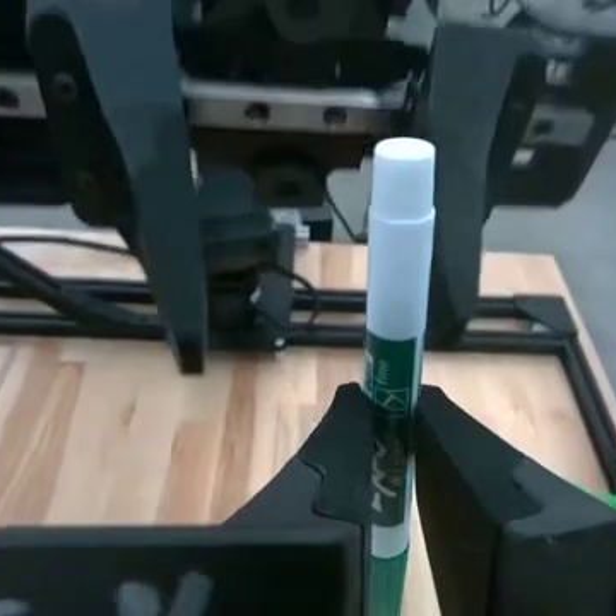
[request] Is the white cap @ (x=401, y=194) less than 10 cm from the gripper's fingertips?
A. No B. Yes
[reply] B.
